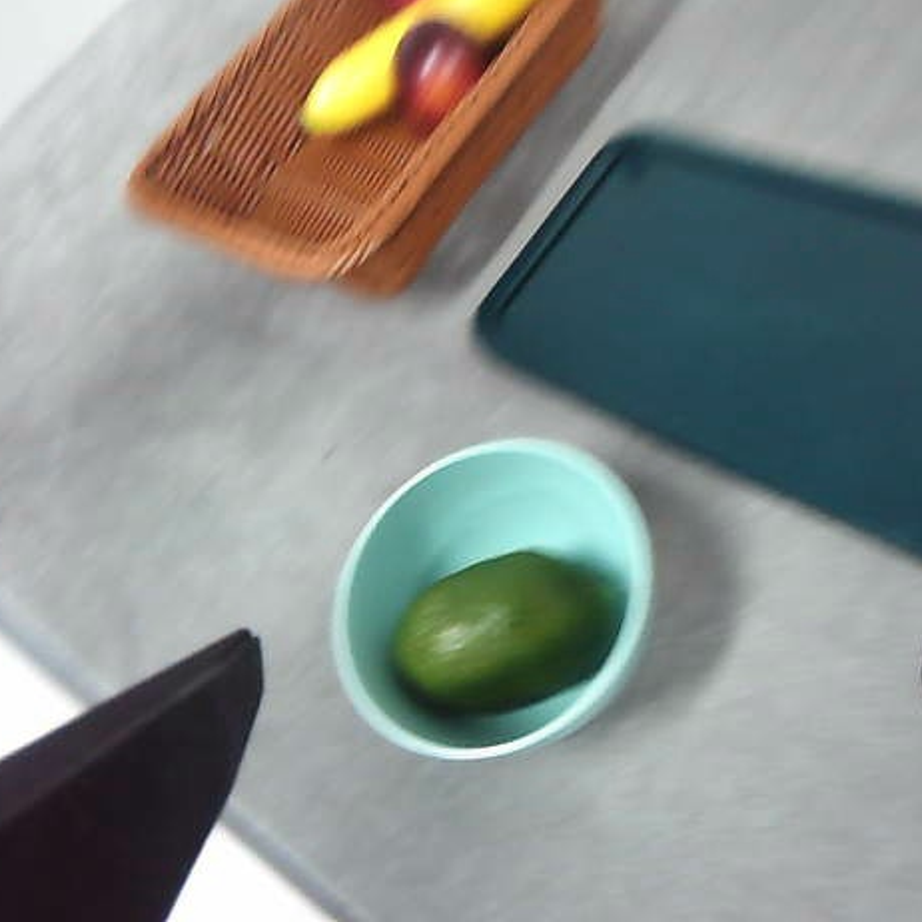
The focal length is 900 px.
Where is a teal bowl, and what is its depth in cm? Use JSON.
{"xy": [503, 497], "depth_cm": 37.3}
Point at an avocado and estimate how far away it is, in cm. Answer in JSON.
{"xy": [517, 627], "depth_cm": 32.3}
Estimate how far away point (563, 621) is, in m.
0.326
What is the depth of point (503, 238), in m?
0.487
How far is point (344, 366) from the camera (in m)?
0.474
